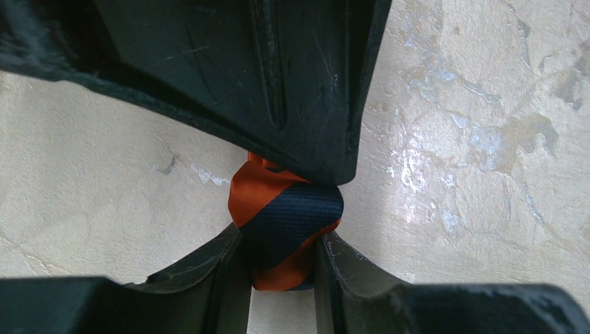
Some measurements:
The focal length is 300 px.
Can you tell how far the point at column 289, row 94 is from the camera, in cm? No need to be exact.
About 8 cm.
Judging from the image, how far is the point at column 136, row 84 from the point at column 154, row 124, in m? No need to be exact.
About 0.11 m.
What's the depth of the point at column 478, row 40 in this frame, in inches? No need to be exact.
About 6 in.
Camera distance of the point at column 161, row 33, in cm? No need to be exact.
About 6 cm.
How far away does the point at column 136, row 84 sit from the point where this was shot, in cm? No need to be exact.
About 6 cm.
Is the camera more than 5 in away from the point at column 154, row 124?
Yep.
